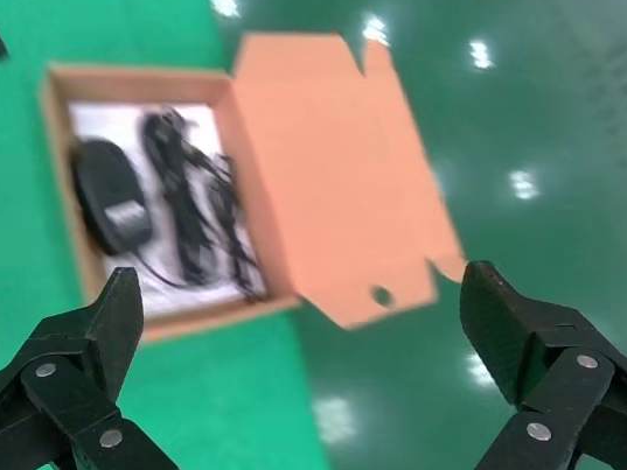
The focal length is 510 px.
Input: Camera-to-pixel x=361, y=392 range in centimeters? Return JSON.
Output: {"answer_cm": 54.3}
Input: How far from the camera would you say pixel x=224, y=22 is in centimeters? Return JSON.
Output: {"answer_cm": 62.6}
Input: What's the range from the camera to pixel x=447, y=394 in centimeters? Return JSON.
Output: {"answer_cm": 62.1}
